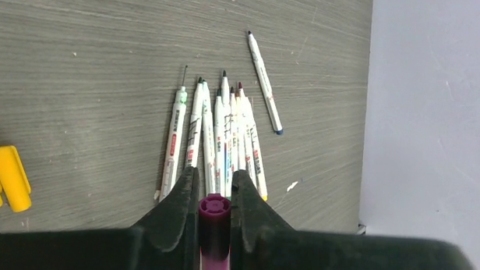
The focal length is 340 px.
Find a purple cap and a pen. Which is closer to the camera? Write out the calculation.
Purple cap: pixel (215, 204), depth ≈ 11.6 cm
Pen: pixel (259, 64), depth ≈ 36.9 cm
Depths: 11.6 < 36.9
Answer: purple cap
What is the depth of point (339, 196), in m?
0.60
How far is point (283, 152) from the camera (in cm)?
43.9
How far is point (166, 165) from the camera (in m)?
0.29
